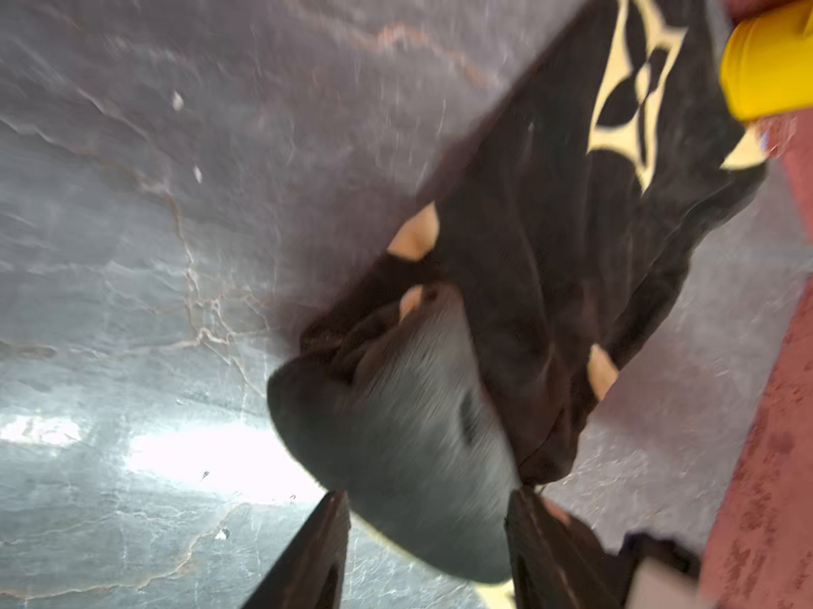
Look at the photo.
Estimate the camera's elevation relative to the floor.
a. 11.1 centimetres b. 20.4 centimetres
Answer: b
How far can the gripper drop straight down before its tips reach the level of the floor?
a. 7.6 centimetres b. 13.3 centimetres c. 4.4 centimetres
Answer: b
